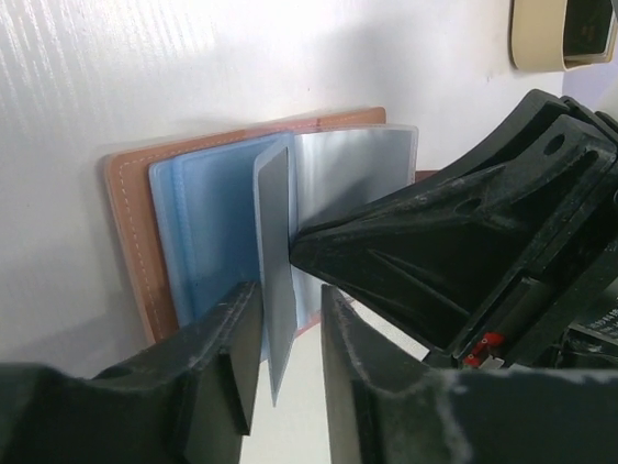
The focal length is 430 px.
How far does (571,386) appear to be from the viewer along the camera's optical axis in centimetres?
3.3

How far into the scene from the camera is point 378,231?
172mm

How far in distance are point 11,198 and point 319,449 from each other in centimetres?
21.6

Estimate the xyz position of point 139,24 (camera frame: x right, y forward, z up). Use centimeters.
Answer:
(-5.2, 13.1, 6.3)

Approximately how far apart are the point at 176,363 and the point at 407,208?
0.394 ft

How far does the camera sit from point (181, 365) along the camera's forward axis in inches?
2.97

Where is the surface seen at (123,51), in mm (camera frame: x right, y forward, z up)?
(-56, 128, 54)

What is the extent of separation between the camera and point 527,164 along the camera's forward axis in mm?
147

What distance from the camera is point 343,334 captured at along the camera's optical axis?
94 millimetres

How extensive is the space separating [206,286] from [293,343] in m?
0.07

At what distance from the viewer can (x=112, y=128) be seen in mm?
129

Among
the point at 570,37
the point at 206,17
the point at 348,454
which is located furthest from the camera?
the point at 570,37

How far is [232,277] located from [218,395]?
8.7 centimetres

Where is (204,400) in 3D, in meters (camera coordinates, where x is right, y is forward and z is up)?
(-0.017, 0.070, -0.028)

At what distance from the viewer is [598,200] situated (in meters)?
0.14

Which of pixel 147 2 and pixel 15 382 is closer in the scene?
pixel 15 382

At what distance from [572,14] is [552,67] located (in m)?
0.11

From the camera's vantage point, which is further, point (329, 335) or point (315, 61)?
point (315, 61)

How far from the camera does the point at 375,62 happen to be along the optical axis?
0.23 metres

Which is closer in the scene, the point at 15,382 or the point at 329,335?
the point at 15,382

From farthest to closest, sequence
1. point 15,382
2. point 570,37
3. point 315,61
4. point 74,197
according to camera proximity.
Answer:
1. point 570,37
2. point 315,61
3. point 74,197
4. point 15,382

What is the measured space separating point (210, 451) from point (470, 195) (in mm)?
127

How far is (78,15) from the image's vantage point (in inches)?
4.61
